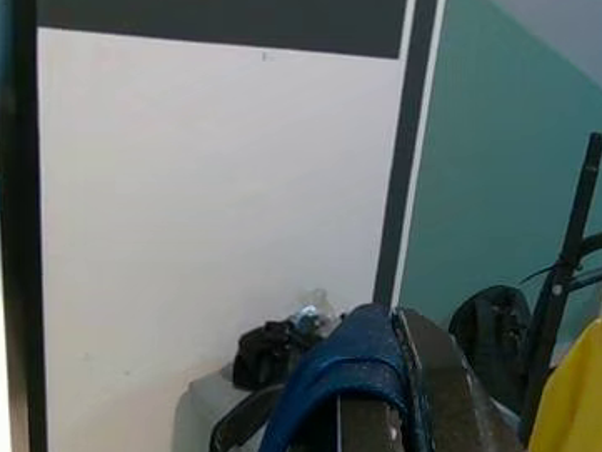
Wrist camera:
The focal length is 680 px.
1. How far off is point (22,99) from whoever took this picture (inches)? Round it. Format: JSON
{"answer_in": 39}
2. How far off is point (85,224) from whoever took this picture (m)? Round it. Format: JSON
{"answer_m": 1.12}
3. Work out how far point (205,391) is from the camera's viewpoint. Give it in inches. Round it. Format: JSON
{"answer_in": 51}
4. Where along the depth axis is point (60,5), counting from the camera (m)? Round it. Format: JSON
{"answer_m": 0.99}
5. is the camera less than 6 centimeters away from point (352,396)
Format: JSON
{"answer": false}
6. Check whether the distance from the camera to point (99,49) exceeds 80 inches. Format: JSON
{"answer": false}
